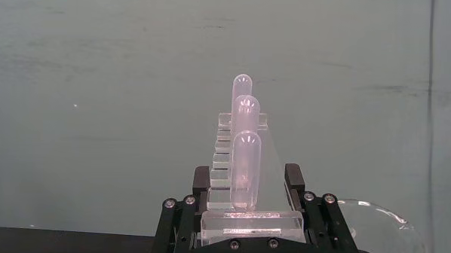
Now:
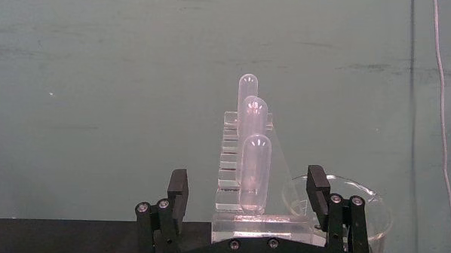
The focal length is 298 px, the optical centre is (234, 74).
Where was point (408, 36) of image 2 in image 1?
[427, 59]
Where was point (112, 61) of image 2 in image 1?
[136, 75]
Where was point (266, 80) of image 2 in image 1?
[285, 99]
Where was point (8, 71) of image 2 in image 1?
[36, 82]
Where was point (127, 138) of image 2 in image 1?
[146, 150]
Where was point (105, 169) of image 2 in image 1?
[123, 181]
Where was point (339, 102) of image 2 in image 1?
[357, 122]
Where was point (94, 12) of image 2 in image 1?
[121, 28]
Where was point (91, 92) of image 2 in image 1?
[114, 105]
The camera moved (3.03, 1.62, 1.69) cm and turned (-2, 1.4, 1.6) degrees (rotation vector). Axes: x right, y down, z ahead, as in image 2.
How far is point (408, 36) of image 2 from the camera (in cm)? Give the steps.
In image 1: (427, 59)
Lens distortion: small
Corrected for the turn = (427, 59) rotated by (2, -1.4, -1.6) degrees = (417, 44)
Parallax in x = 417 - 408 = 9 px, too small to triangulate
Depth ≈ 68.5 cm
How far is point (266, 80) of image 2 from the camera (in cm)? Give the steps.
In image 1: (285, 99)
Lens distortion: small
Corrected for the turn = (285, 99) rotated by (2, -1.4, -1.6) degrees = (278, 87)
Parallax in x = 278 - 266 = 12 px
Pixels from centre = 278 - 234 = 44 px
Depth = (focal length · move right - pixels from centre · move ahead) / parallax = (298 · 3.03 - 44 · 1.69) / 12 = (902.94 - 74.36) / 12 = 828.58 / 12 = 69.0 cm
